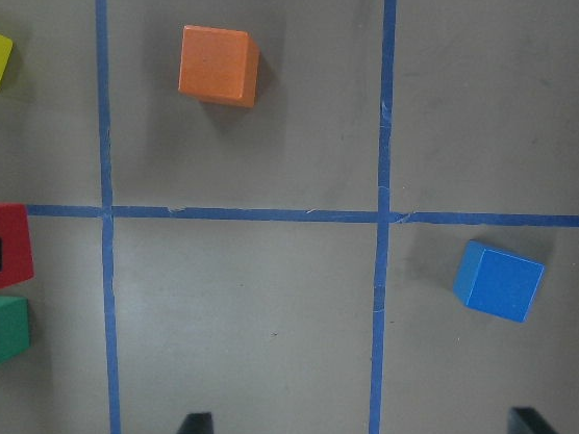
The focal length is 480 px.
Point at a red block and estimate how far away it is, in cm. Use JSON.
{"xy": [5, 218], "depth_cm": 29.5}
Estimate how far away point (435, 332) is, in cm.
43.5
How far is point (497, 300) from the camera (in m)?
0.380
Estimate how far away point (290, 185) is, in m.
0.421
